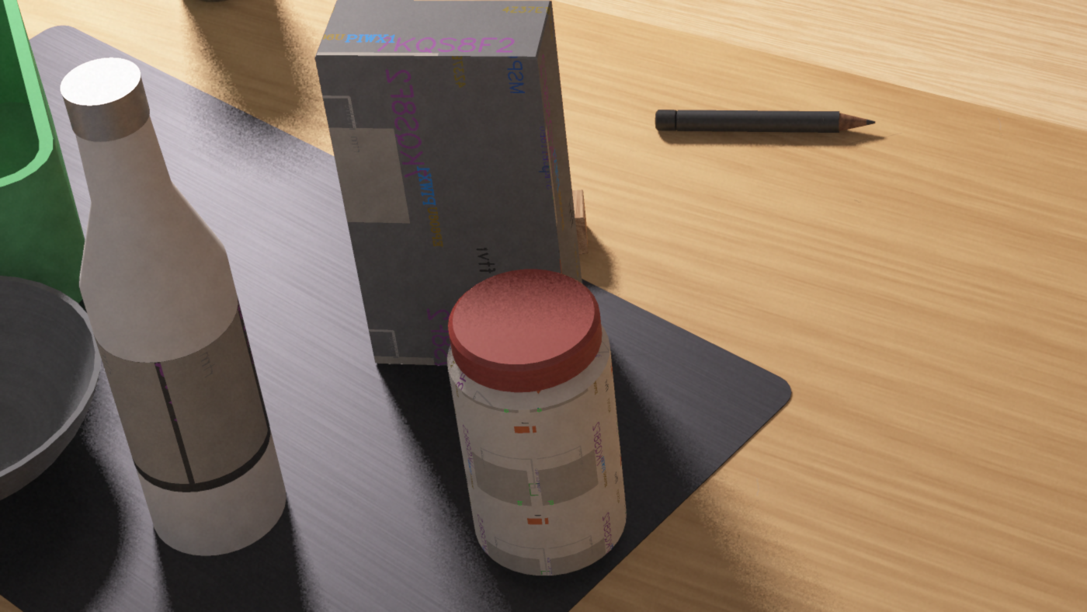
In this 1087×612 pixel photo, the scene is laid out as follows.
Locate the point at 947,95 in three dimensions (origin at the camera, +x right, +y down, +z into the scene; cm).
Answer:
(40.1, -20.9, 212.9)

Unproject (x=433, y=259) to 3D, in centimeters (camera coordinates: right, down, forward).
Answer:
(-4.9, -2.1, 96.5)

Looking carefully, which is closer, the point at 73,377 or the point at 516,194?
the point at 516,194

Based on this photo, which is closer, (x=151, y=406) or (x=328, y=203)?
(x=151, y=406)

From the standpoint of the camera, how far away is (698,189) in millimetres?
1092

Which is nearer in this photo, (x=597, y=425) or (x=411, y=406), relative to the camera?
(x=597, y=425)

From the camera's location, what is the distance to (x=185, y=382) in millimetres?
866

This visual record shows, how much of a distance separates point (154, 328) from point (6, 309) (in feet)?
0.669

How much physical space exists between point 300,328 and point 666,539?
228 mm

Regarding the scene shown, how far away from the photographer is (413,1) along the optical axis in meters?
0.922

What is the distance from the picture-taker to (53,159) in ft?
3.368

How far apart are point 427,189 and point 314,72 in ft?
0.941

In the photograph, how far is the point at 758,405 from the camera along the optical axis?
0.970 metres

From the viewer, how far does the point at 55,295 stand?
1.005 metres

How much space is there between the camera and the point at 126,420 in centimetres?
89.1

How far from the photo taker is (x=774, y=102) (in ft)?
3.743

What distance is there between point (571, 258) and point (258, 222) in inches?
7.90
